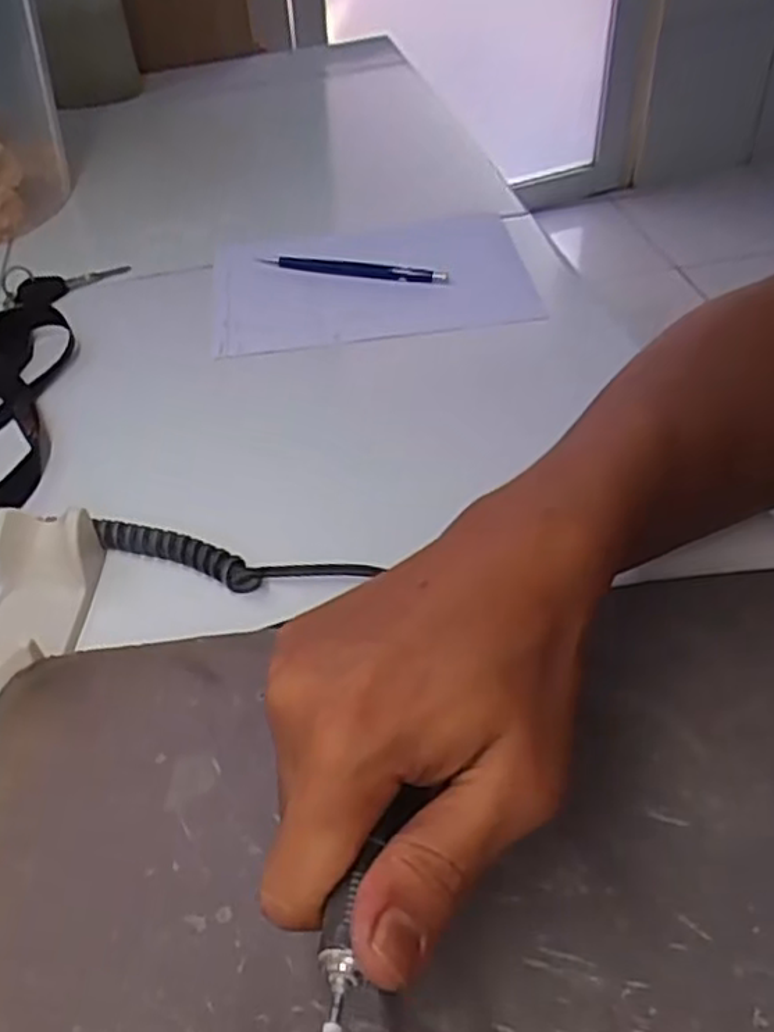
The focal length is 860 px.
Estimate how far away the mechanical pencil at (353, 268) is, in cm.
59.0
